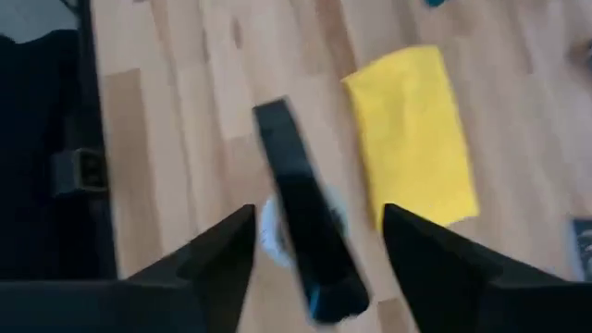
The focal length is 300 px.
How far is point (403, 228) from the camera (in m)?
0.090
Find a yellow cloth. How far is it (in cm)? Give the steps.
Pixel: (410, 129)
Edge pixels: (363, 151), (460, 129)
Span in pixels = sqrt((460 - 363)^2 + (151 - 129)^2) = 99 px
Physical span: about 11.4 cm
Depth = focal length * physical span / span in pixels = 300 * 11.4 / 99 = 34.5 cm
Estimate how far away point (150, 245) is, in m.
0.338
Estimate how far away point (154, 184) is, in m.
0.350
